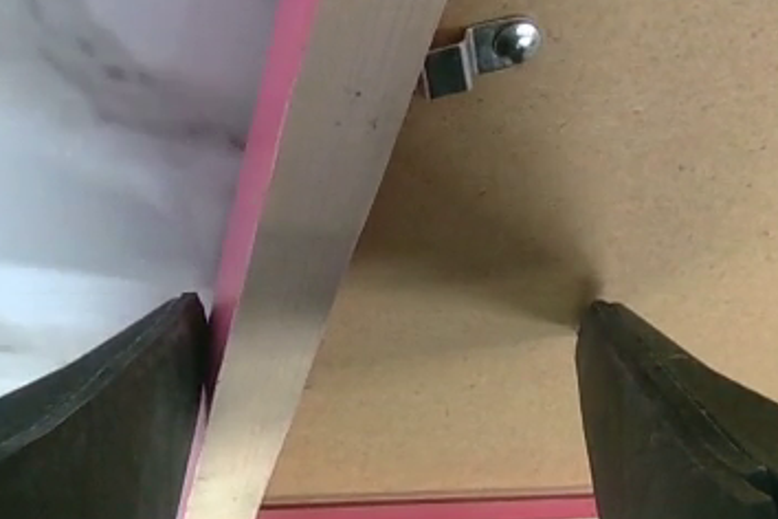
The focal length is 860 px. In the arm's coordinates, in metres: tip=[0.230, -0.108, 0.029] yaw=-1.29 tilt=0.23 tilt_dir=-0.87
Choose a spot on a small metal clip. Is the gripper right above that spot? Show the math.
Small metal clip: pixel (499, 45)
Where the gripper would land: (399, 311)
Offset right in the picture ≈ 0.016 m
Offset up in the picture ≈ 0.052 m
Picture right, in the arm's axes = (cos(yaw), sin(yaw)) = (cos(-1.29), sin(-1.29)) = (0.277, -0.961)
Picture up, in the arm's axes = (-sin(yaw), cos(yaw)) = (0.961, 0.277)
Move = offset right × picture right + offset up × picture up = 0.016 × (0.277, -0.961) + 0.052 × (0.961, 0.277) = (0.054, -0.001) m
Target = tip + move = (0.230, -0.108) + (0.054, -0.001) = (0.284, -0.109) m
Distance to move = √(0.054² + (-0.001)²) = 0.054 m
Lined up (within 0.02 m)? 0.054 ≥ 0.02, so no
